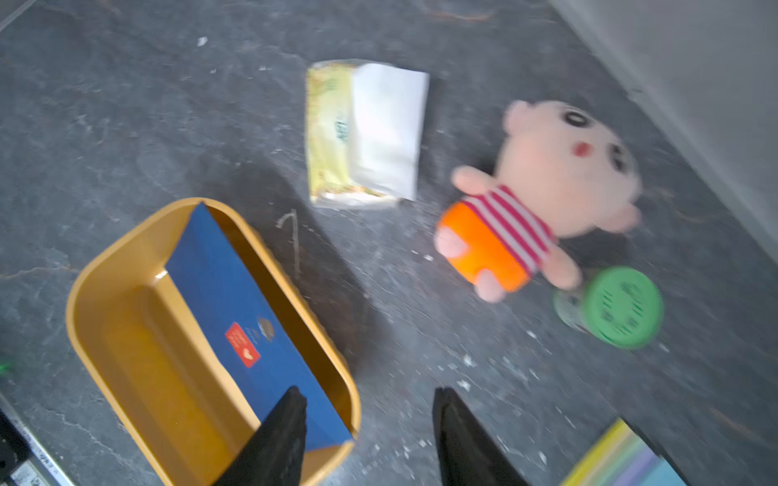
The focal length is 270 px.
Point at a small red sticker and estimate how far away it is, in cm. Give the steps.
Position in the image: (244, 345)
Endpoints: (230, 328), (254, 362)
Span in pixels = sqrt((254 - 230)**2 + (362 - 328)**2) = 42 px
Actual span ~ 3.8 cm
Distance from the camera = focal length * actual span / span in pixels = 270 * 3.8 / 42 = 24.4 cm
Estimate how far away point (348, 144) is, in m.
0.255
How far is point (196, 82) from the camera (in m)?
0.298
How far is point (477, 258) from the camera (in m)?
0.239
